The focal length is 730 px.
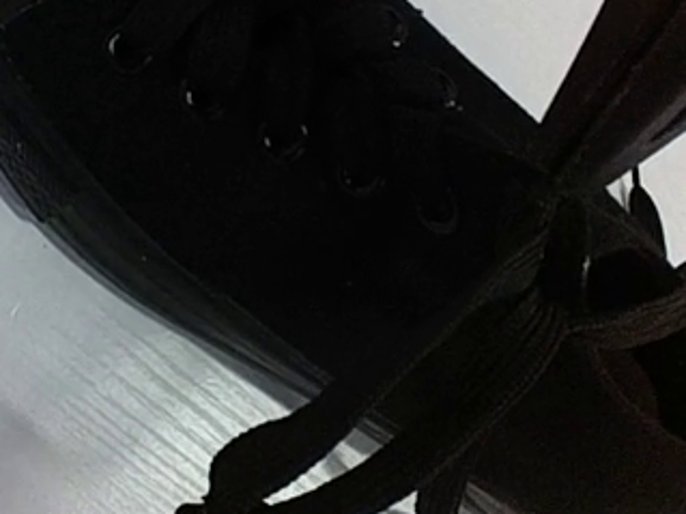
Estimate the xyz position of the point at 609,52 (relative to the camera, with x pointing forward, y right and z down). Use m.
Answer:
(0.101, 0.040, -0.029)

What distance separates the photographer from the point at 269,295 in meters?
0.139

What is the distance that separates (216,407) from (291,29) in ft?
0.277

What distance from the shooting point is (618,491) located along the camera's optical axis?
0.517 ft

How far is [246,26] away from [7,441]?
97 millimetres

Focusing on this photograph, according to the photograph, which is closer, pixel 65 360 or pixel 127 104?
pixel 127 104

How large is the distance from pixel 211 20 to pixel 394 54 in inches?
1.45

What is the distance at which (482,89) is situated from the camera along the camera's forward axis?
15.2 cm

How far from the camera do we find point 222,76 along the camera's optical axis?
0.423 ft

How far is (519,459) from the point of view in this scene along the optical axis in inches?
6.16

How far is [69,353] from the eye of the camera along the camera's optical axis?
0.484 ft

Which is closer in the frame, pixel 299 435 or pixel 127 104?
pixel 299 435

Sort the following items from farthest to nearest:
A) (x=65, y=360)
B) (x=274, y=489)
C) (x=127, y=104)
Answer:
(x=65, y=360)
(x=127, y=104)
(x=274, y=489)

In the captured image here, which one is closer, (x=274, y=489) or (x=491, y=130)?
(x=274, y=489)

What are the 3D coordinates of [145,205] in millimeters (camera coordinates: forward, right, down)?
(131, -36, -9)

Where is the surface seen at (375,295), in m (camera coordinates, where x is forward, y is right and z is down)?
(0.142, 0.006, 0.007)

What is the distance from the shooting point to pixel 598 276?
0.480ft

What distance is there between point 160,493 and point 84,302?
0.149 feet

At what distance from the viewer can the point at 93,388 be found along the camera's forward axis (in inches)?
5.85

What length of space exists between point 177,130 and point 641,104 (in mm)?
80

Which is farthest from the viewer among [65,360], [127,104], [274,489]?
[65,360]

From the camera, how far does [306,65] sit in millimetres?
131

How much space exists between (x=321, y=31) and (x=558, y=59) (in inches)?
5.28
